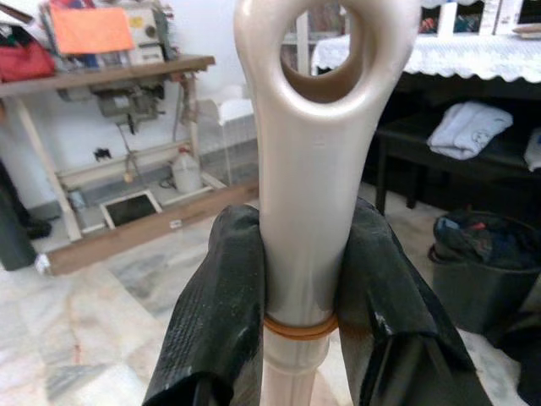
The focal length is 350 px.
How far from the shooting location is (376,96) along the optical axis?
6.1 centimetres

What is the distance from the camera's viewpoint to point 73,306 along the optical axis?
1166mm

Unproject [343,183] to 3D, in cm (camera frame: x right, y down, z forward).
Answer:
(1.3, -0.3, 6.6)

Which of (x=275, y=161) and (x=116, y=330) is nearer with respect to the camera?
(x=275, y=161)

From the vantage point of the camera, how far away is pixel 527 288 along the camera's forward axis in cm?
85.8

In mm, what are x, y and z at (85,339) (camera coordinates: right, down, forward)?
(-571, 422, 1042)

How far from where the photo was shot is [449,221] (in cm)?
98.3

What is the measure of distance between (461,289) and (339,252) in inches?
38.87

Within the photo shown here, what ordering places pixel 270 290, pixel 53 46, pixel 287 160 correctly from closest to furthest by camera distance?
pixel 287 160 < pixel 270 290 < pixel 53 46

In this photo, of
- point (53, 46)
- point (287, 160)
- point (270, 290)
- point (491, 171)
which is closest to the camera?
point (287, 160)

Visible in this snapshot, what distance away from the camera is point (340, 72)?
6.9 centimetres

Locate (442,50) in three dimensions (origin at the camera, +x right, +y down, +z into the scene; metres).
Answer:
(0.506, -0.451, 1.031)

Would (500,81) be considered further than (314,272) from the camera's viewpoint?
Yes

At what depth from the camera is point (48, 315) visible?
1.137m

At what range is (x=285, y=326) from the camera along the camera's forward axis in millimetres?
89

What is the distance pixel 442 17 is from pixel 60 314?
5.082ft

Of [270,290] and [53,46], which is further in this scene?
[53,46]

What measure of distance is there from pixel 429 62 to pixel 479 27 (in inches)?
6.95

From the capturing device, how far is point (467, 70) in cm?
99.0

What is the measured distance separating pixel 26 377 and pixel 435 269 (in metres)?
1.173

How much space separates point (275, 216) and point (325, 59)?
1414 mm

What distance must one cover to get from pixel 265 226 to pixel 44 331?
130.5 centimetres

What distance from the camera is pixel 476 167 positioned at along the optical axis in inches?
38.07
